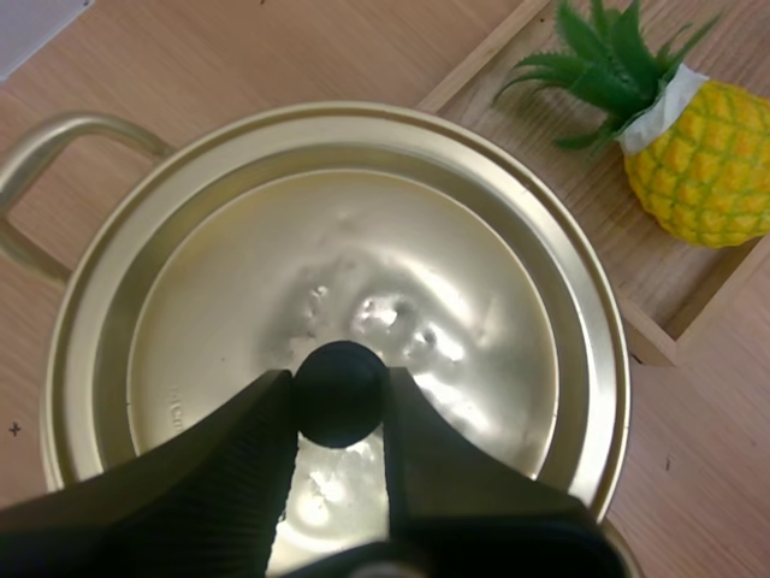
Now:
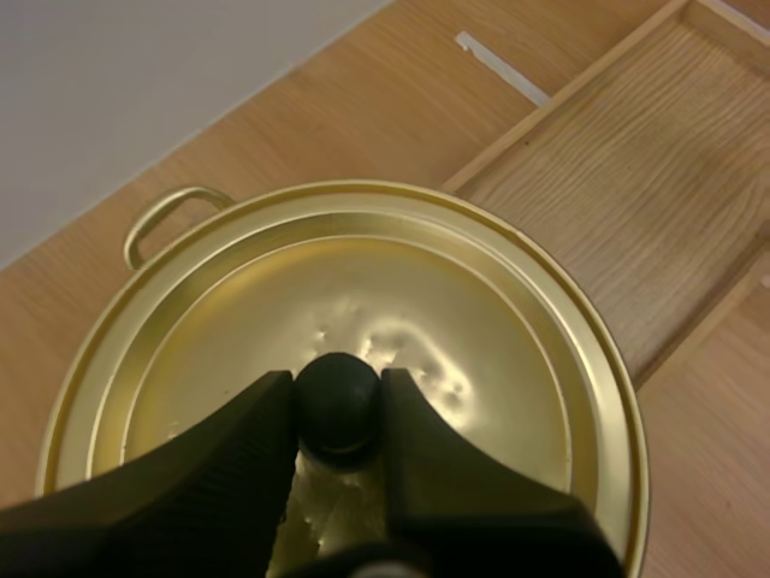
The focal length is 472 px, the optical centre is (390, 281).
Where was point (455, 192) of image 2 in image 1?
[457, 94]
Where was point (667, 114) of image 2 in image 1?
out of view
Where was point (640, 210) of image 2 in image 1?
hidden
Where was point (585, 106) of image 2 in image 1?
out of view
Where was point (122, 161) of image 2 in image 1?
out of view
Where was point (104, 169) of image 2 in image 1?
out of view
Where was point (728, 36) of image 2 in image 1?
out of view
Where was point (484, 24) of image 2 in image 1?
out of view
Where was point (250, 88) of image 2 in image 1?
out of view
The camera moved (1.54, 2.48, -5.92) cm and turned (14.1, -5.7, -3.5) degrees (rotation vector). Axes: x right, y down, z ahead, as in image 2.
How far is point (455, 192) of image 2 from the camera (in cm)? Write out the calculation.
In image 1: (457, 94)
Lens distortion: small
With the camera's turn undone = (457, 94) rotated by (-14.1, 5.7, 3.5) degrees = (508, 222)
Disparity in x = 508 - 455 = 53 px
Pixels from centre = 508 - 390 = 118 px
Depth = (focal length * move right - pixels from centre * move ahead) / disparity = (472 * 1.54 - 118 * (-5.92)) / 53 = (726.88 - (-698.56)) / 53 = 1425.44 / 53 = 26.9 cm
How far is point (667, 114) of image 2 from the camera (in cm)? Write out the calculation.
In image 1: out of view, so can't triangulate
Depth by eye ≈ 30.8 cm
